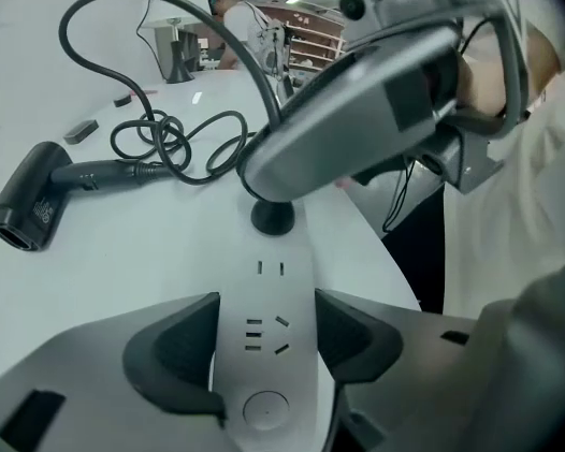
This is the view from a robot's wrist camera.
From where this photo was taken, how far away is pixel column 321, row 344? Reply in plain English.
7.6 centimeters.

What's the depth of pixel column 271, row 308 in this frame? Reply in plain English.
Depth: 8.0 centimeters.

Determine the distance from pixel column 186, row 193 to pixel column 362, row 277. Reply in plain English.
Just about 17.7 centimeters.

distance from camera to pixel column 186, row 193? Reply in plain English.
13.5 centimeters from the camera.

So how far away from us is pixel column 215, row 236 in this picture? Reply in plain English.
I'd say 12.2 centimeters.

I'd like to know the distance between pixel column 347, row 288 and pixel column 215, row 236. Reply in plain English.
About 11.4 centimeters.

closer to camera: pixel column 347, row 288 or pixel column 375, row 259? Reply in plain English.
Looks like pixel column 347, row 288.

